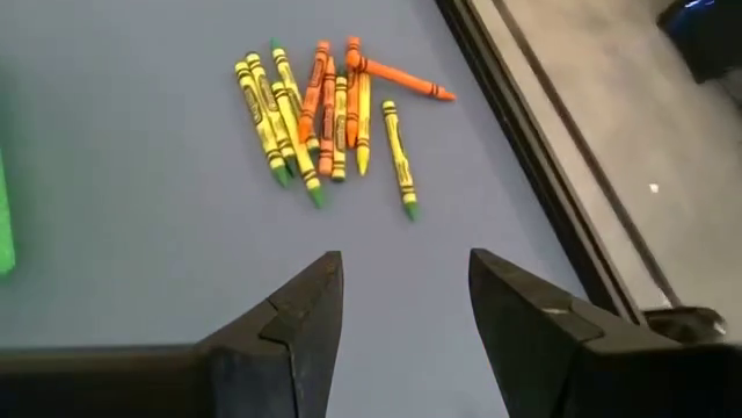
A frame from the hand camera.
Give the along-axis distance from the fingertip plane to the yellow crayon at column 387, row 106. Measure in millimetres. Number only.

181

Is the gripper pointing at the yellow crayon at column 387, row 106 tightly enough, meaning within 46 millimetres? Return a boolean.

true

